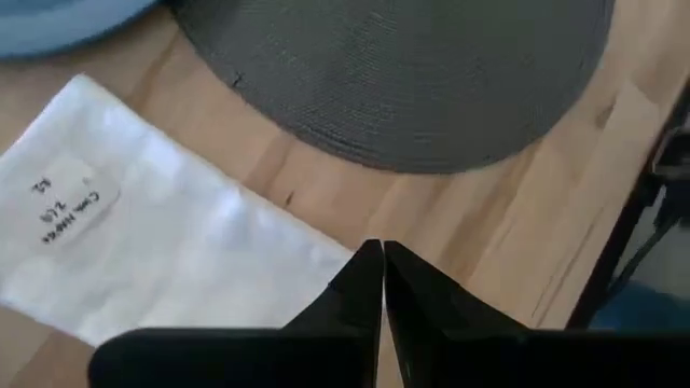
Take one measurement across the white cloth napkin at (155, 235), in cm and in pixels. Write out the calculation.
Actual span ~ 12.8 cm
Opposite edges: (86, 341), (204, 162)
Span in pixels = sqrt((204 - 86)**2 + (341 - 162)**2) = 214 px
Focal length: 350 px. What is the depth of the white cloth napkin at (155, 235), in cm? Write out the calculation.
Distance from the camera = focal length * actual span / span in pixels = 350 * 12.8 / 214 = 20.9 cm
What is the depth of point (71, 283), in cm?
20.6
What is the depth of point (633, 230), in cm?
29.7
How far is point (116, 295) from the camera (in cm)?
21.1
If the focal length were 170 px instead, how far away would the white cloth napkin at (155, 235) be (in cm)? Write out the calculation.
Distance from the camera = focal length * actual span / span in pixels = 170 * 12.8 / 214 = 10.2 cm
